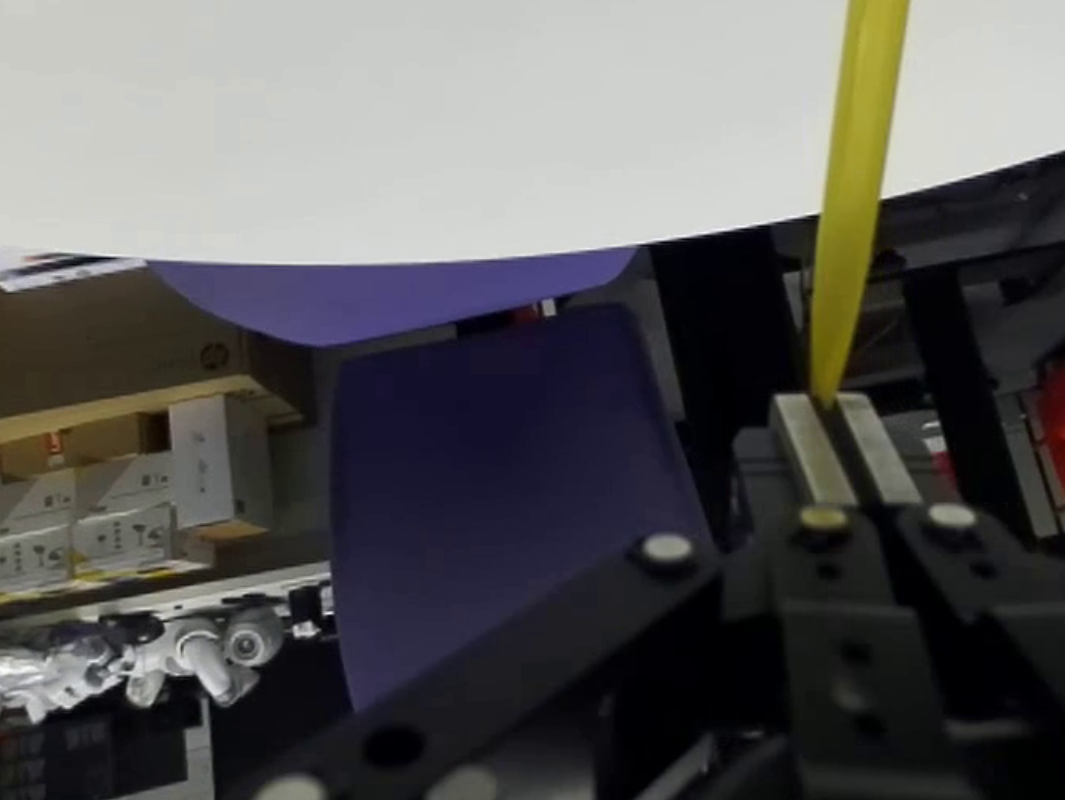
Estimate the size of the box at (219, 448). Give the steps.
Actual size ≈ 24.0 cm
Edge pixels: (217, 397), (224, 537)
Size in the image = √((224 - 217)² + (537 - 397)²) = 140 px
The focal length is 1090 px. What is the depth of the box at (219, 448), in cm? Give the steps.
Distance = focal length · actual size / size in the image = 1090 · 24.0 / 140 = 186.9 cm
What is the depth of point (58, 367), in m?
1.821
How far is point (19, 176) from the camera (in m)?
0.473
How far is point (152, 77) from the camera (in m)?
0.423
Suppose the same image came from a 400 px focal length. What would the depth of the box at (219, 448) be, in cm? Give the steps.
Distance = focal length · actual size / size in the image = 400 · 24.0 / 140 = 68.6 cm
